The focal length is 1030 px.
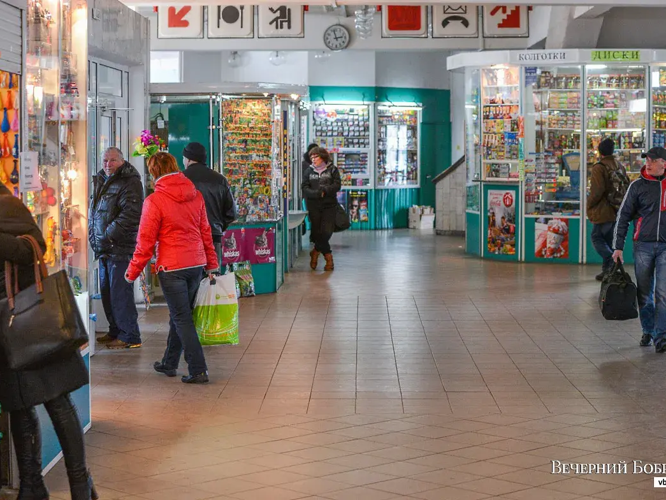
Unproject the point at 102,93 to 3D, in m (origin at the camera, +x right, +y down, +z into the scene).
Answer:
(-2.03, -1.38, 9.12)

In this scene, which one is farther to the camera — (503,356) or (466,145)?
(466,145)

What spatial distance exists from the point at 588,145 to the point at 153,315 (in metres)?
6.67

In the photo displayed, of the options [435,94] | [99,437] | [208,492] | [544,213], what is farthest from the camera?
[435,94]

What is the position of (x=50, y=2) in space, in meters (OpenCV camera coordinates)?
(-1.42, -1.24, 5.19)

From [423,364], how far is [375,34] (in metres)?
10.4

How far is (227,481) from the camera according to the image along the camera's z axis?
4675 mm

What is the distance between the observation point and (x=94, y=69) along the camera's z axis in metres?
8.80

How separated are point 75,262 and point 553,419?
292 centimetres

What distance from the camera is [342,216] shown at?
13101 millimetres

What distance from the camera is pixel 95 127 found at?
29.3ft

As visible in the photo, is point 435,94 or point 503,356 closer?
point 503,356

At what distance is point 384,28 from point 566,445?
39.3 ft

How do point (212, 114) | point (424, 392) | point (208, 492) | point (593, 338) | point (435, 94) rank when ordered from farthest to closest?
point (435, 94) → point (212, 114) → point (593, 338) → point (424, 392) → point (208, 492)

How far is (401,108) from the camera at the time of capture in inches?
788

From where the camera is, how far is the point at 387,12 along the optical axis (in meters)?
16.2

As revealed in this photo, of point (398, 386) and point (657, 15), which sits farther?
point (657, 15)

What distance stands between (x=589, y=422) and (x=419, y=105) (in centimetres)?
1503

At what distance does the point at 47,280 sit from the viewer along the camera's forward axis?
13.3 feet

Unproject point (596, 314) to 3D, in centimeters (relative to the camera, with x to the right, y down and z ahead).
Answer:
(242, 59, 942)

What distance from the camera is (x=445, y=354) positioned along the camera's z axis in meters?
7.62

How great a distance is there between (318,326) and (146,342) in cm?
153

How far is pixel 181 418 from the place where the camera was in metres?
5.81
